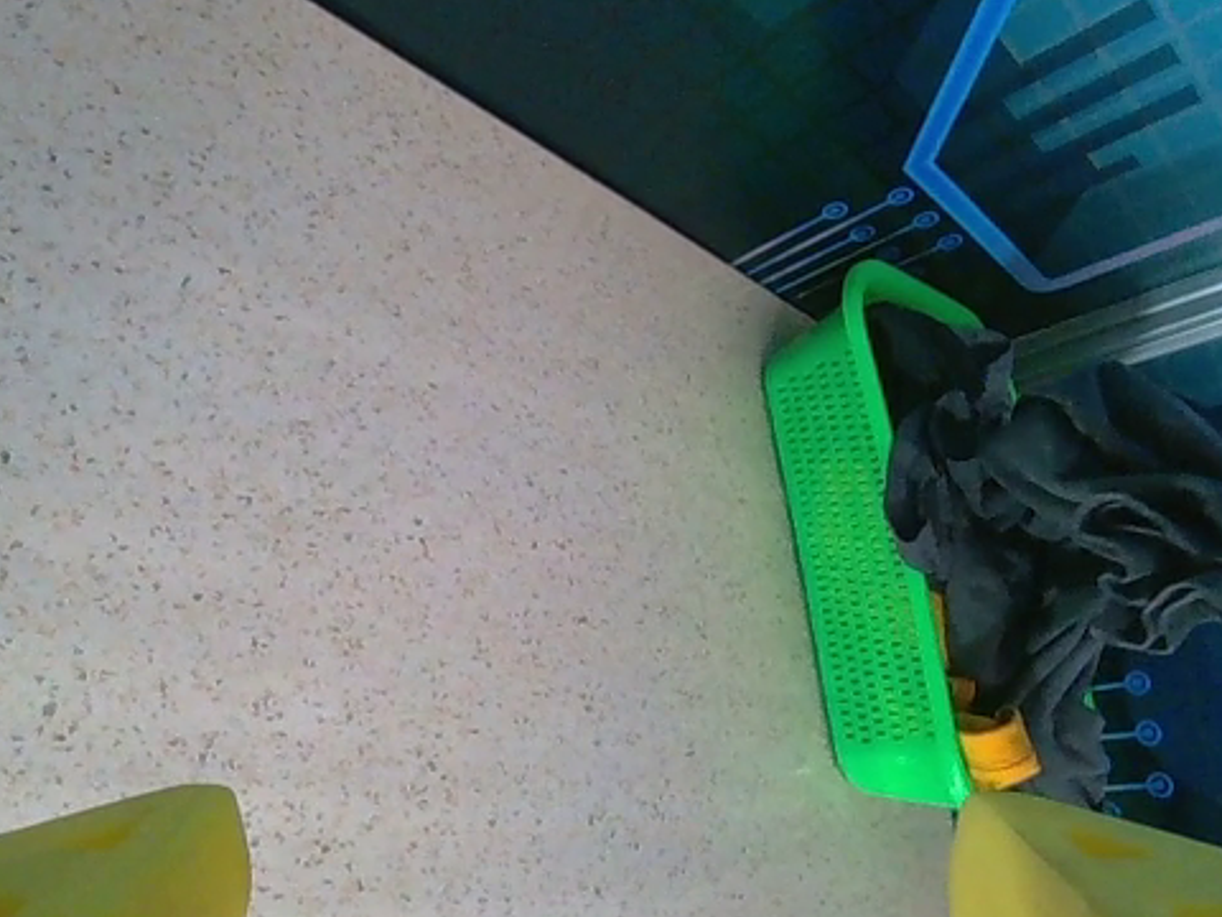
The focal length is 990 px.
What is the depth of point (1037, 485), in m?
0.543
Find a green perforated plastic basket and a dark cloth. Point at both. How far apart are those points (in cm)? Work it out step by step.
Green perforated plastic basket: pixel (884, 686), depth ≈ 59.9 cm
Dark cloth: pixel (1088, 520), depth ≈ 52.2 cm
Offset in the image plane ≈ 13.4 cm
Depth offset = 59.9 - 52.2 = 7.7 cm
Straight-line distance = √(offset in the image plane² + depth offset²) = √(13.4² + 7.7²) = 15.5 cm
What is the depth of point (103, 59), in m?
0.391
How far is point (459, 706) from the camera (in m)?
0.433
